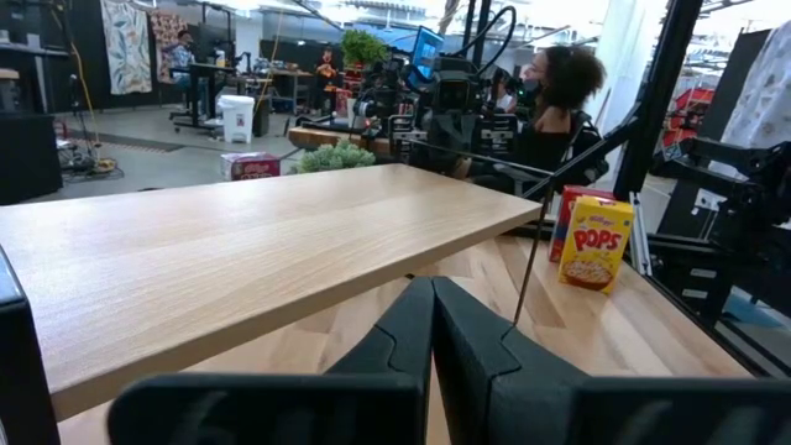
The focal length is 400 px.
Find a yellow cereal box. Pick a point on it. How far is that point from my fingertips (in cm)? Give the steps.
Where the fingertips would meet: at (435, 295), depth ≈ 11.0 cm
Yellow cereal box: at (600, 224), depth ≈ 55.4 cm
Ahead = object depth − fingertip depth = 55.4 − 11.0 = 44.4 cm
Right of the fingertips ≈ 27.1 cm
Down from the fingertips ≈ -2.1 cm
Total distance = √(ahead² + right² + down²) = √(44.4² + 27.1² + (-2.1)²) = 52.1 cm
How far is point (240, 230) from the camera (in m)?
0.272
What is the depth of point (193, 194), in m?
0.330
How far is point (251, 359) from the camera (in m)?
0.365
